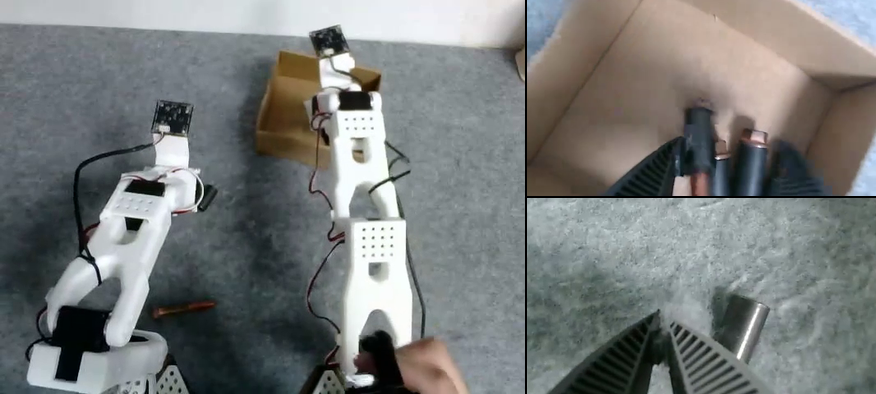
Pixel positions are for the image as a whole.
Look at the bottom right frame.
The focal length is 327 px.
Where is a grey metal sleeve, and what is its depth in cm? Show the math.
Pixel: (743, 329)
Edge pixels: (721, 320), (759, 335)
Size in the image = sqrt((759 - 721)^2 + (335 - 320)^2) = 41 px
True size ≈ 1.7 cm
Depth = focal length * true size / size in the image = 327 * 1.7 / 41 = 13.6 cm
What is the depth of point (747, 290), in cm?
15.6
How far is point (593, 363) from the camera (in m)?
0.10
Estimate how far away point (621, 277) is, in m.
0.16
